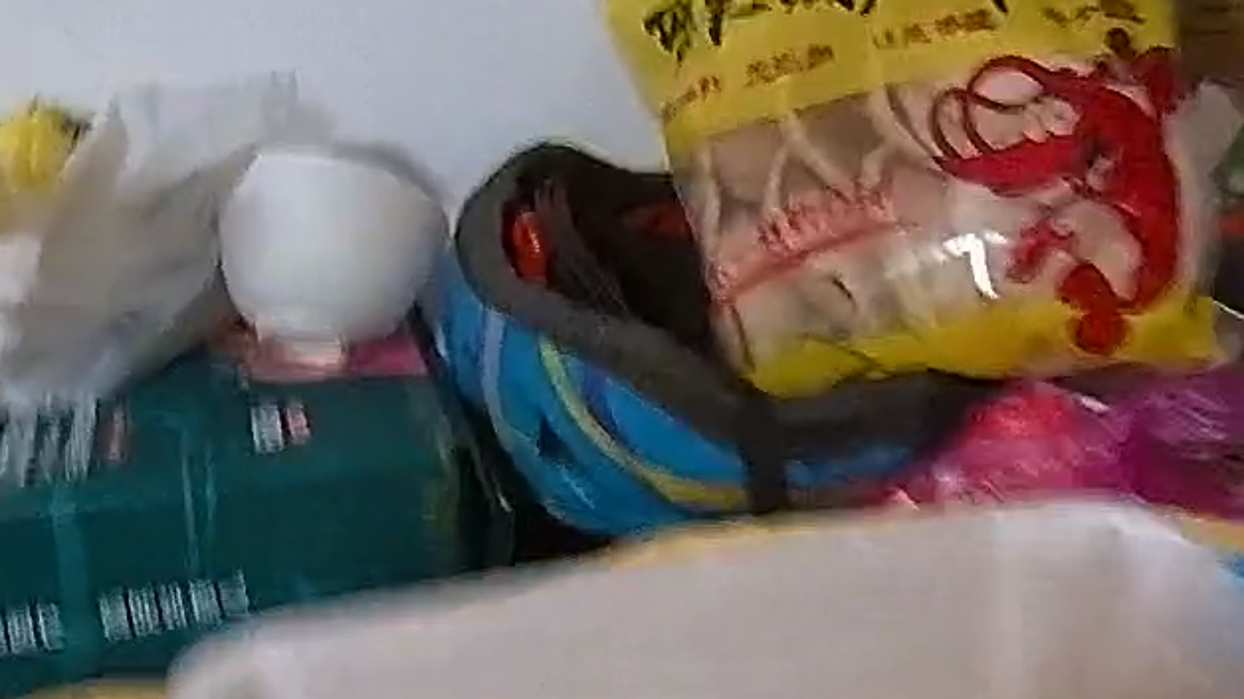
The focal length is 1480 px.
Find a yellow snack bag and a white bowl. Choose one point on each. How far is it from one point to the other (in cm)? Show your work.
Yellow snack bag: at (918, 113), depth ≈ 54.8 cm
White bowl: at (327, 242), depth ≈ 53.3 cm
Gap across the image ≈ 23.0 cm
Depth gap = 54.8 - 53.3 = 1.5 cm
Straight-line distance = sqrt(gap across the image^2 + depth gap^2) = sqrt(23.0^2 + 1.5^2) = 23.0 cm
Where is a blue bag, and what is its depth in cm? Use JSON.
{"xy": [601, 349], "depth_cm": 51.5}
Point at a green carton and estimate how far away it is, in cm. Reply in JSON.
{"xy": [145, 505], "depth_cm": 47.5}
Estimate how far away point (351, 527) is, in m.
0.51
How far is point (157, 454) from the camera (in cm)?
49.2
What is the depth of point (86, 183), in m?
0.47
